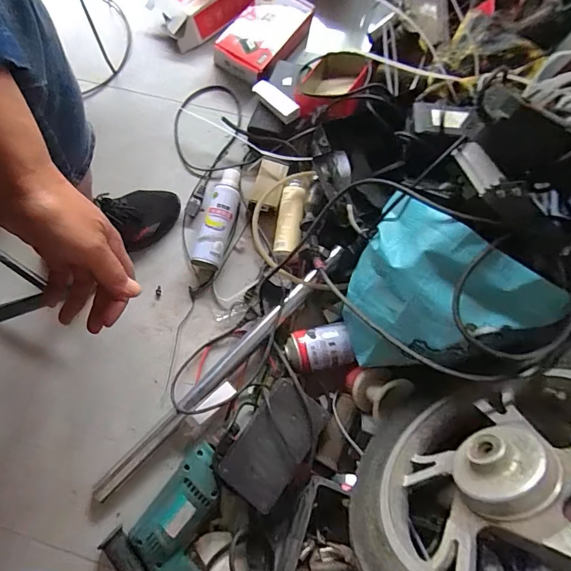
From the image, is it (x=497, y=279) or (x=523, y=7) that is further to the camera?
(x=523, y=7)

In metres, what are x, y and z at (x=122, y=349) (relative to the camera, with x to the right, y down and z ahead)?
(-0.283, 0.109, 0.677)

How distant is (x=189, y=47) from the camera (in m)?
0.782

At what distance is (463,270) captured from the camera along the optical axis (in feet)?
1.722

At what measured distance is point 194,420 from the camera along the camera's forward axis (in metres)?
0.631

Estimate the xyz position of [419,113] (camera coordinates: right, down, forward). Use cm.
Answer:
(18.7, -25.0, 59.9)

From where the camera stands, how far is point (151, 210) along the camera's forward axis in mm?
684

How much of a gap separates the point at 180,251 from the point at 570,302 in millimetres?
542

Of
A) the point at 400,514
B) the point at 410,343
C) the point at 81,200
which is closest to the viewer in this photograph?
the point at 81,200

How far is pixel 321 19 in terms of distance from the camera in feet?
3.161

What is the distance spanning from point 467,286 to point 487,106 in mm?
207

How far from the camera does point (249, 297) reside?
28.03 inches

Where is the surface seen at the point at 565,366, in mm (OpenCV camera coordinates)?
(295, 83, 508)

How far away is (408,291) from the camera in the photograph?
1.785ft

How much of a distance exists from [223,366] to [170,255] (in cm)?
21.2

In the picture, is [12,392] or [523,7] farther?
[523,7]

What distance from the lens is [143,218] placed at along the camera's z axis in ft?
2.219

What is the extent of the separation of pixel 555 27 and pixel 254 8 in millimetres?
534

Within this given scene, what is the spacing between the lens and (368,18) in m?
0.931

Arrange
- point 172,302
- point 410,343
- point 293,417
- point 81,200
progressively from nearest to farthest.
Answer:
point 81,200, point 410,343, point 293,417, point 172,302

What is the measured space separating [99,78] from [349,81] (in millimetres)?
511

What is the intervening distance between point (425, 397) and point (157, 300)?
0.437 m

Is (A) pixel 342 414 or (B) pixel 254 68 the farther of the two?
(B) pixel 254 68
